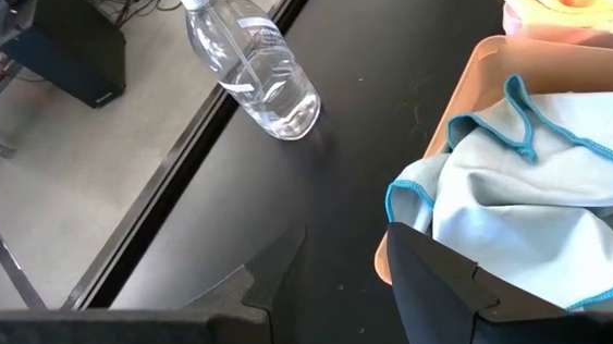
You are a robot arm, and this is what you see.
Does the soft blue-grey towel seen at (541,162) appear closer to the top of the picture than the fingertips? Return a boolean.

True.

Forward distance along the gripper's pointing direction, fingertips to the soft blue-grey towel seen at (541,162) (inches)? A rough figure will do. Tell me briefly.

Around 7 in to go.

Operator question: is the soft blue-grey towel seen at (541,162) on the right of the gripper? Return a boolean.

True

